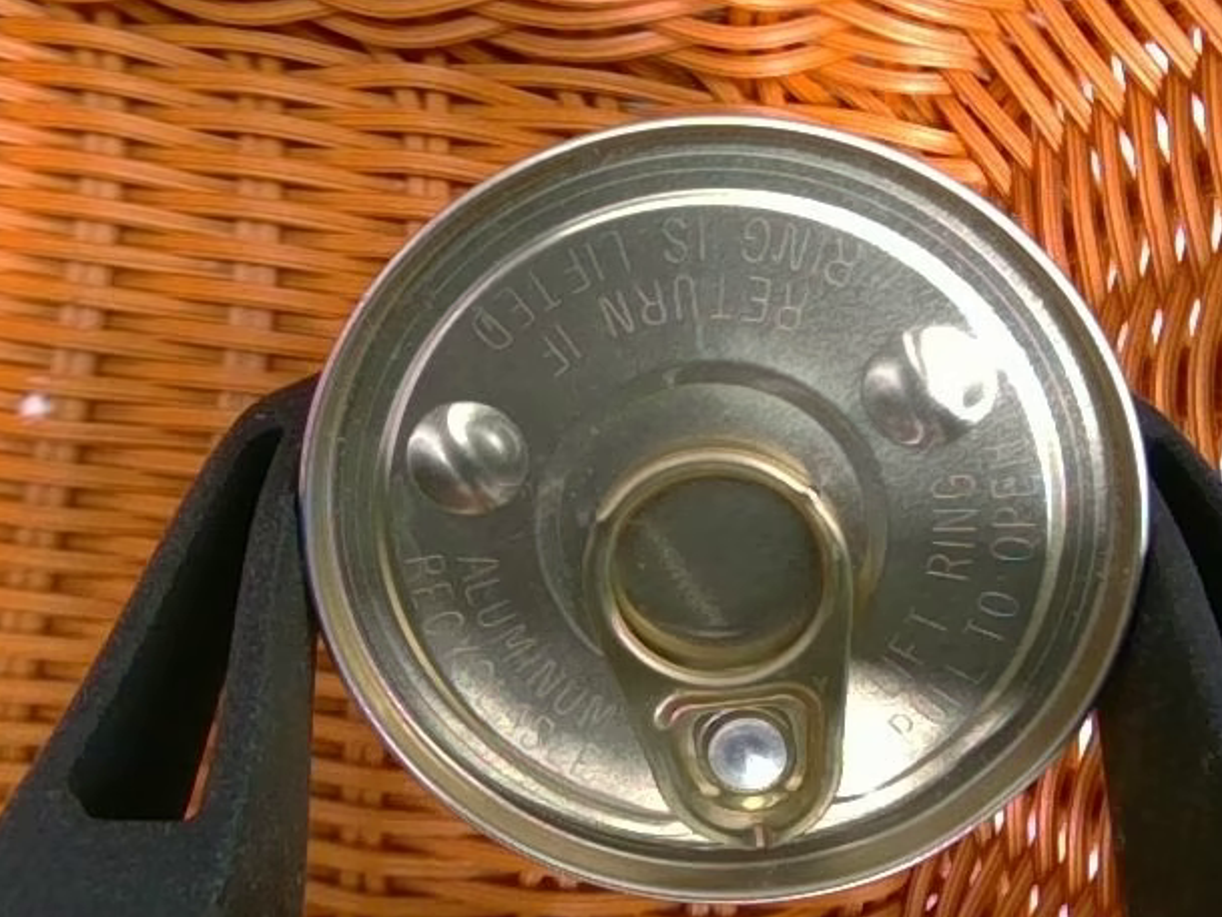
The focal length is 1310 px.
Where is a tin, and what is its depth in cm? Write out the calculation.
Location: (719, 486)
Edges: (306, 509), (1144, 509)
Apparent size = 1144 - 306 = 838 px
Physical size: about 6.6 cm
Distance from the camera = focal length * physical size / apparent size = 1310 * 6.6 / 838 = 10.3 cm
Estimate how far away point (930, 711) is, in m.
0.103
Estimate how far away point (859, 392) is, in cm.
10.0
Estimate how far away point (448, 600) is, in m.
0.105
